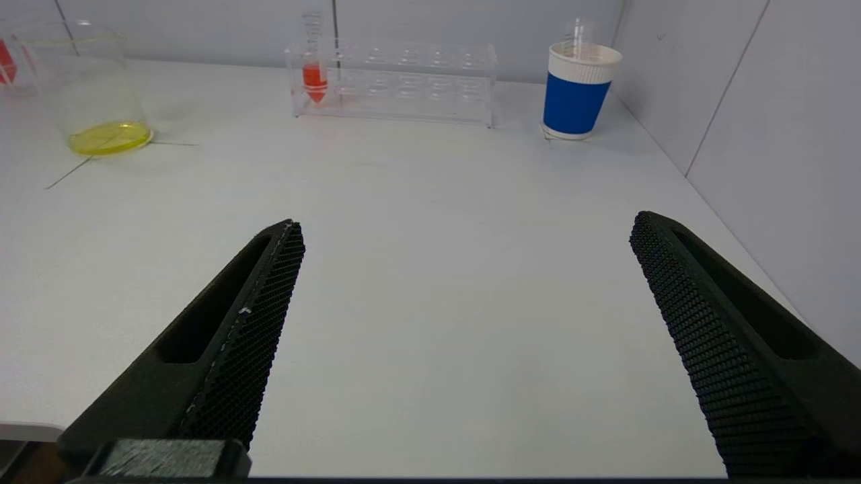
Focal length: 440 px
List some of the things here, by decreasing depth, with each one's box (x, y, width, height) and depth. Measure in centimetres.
- clear test tube rack: [286, 37, 210, 90], 57.3 cm
- blue paper cup: [543, 42, 79, 98], 46.0 cm
- clear beaker: [15, 21, 138, 134], 37.5 cm

